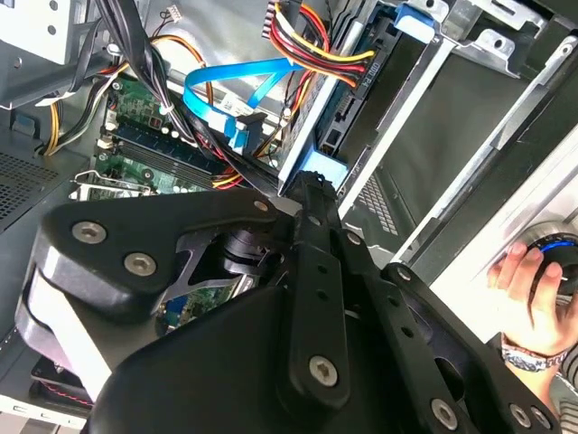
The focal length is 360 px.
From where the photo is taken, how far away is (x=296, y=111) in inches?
10.01

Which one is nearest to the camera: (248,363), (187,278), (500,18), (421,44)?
(248,363)

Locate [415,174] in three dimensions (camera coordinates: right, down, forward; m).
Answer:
(0.097, -0.030, 0.270)

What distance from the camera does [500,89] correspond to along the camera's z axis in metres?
0.200

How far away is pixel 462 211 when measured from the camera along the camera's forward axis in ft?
0.596

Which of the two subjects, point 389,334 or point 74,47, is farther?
point 74,47

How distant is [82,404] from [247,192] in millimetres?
300

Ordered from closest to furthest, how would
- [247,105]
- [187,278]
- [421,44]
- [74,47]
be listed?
[187,278], [421,44], [74,47], [247,105]

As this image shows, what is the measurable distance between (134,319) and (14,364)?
0.353 m

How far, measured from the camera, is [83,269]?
64mm

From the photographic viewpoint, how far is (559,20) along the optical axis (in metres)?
0.139

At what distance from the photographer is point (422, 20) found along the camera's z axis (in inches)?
5.81

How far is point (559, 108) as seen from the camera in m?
0.153

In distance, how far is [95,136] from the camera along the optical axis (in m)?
0.340

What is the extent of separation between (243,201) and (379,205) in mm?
179

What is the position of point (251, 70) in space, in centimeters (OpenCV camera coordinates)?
(-2.1, -8.5, 20.8)

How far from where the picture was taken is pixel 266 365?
0.066 m

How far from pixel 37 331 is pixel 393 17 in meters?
0.171

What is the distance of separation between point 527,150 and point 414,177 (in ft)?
0.354

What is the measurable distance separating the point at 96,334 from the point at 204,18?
11.58 inches

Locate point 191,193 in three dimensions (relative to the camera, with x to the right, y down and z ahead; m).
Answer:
(-0.027, -0.006, 0.101)

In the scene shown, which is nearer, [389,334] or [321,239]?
[389,334]

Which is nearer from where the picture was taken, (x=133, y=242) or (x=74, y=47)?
(x=133, y=242)
